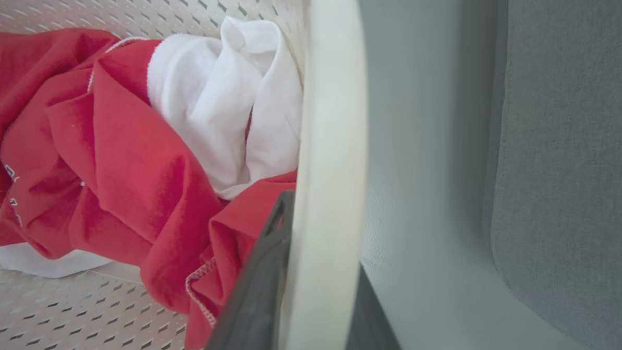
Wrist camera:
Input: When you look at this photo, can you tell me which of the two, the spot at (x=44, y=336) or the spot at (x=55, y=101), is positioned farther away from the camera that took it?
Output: The spot at (x=55, y=101).
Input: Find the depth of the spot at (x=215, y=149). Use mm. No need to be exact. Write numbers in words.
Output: One hundred fifty-one millimetres.
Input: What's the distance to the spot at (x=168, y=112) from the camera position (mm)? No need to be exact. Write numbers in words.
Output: One hundred forty-two millimetres.
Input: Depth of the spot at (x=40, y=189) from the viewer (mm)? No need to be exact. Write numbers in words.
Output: One hundred fifty-one millimetres.
